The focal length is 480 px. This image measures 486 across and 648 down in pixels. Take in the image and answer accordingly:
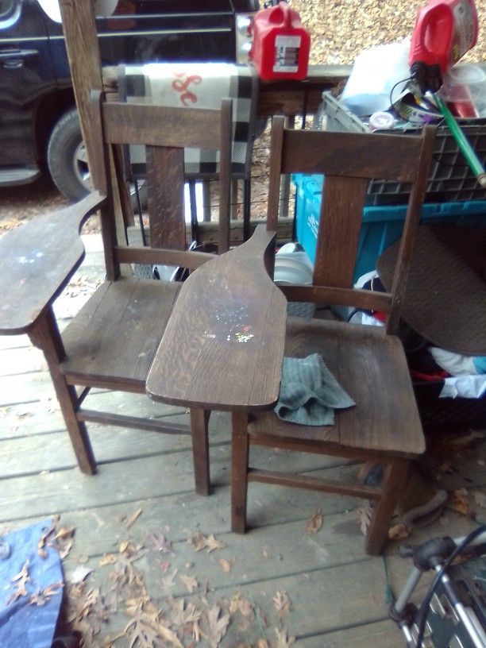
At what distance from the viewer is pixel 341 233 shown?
4.30ft

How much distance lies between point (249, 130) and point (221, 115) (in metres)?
0.53

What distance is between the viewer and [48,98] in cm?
276

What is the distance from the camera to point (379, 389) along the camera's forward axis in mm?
1240

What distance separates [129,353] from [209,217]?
1.11 m

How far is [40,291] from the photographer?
107 centimetres

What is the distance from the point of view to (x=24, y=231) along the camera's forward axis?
1240 mm

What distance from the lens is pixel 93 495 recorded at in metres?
1.54

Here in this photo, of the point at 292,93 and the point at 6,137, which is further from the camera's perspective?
the point at 6,137

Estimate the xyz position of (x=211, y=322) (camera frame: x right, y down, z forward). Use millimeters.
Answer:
(-65, -4, 993)

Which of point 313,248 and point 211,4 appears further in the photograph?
point 211,4

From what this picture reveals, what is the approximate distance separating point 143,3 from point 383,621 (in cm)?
277

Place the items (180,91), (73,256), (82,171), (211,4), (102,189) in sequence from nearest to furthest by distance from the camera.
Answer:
(73,256) → (102,189) → (180,91) → (211,4) → (82,171)

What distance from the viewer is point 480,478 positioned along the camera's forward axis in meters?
1.61

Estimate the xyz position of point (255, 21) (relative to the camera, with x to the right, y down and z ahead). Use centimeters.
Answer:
(4, -108, 173)

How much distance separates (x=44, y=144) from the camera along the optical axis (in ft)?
9.62

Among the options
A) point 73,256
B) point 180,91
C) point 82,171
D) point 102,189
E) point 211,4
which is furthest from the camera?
point 82,171

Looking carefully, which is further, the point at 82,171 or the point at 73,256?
the point at 82,171

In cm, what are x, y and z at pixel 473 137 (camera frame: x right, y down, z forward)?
(71, -58, 149)

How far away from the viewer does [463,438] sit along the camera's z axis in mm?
1709

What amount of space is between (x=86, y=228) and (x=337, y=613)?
255 cm

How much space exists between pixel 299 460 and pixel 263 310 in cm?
82

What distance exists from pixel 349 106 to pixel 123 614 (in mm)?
1691
